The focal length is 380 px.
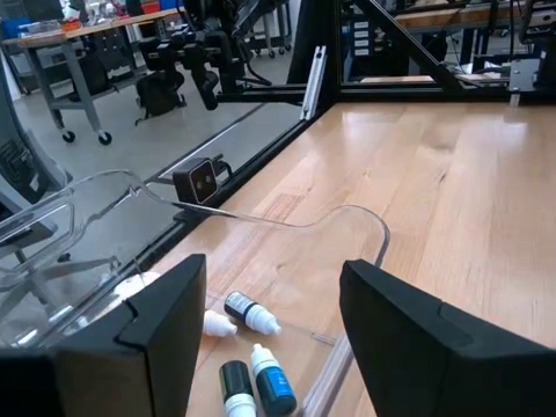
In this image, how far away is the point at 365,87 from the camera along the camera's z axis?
0.76 m

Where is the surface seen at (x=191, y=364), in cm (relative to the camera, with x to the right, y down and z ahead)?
(-2.0, 3.6, 8.6)

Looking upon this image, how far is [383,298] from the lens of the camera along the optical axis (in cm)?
8.1

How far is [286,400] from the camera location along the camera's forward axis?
0.706 ft

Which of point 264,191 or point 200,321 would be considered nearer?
point 200,321

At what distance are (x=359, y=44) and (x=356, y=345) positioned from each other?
7.019ft

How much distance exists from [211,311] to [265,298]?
0.05 metres

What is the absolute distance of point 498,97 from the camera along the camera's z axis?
2.093ft

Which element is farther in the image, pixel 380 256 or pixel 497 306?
pixel 380 256

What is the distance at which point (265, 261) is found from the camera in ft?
1.16

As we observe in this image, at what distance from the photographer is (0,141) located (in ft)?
2.19

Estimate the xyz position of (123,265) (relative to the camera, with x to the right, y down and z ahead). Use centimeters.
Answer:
(-15.6, 5.8, 36.7)

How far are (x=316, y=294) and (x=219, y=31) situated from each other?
0.68 meters

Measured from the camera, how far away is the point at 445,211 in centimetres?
39.1

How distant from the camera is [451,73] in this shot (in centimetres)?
65.4

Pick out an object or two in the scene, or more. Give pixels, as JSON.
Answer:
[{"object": "clear container", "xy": [93, 248]}]

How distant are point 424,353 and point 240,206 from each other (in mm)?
388

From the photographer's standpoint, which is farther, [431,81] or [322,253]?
[431,81]
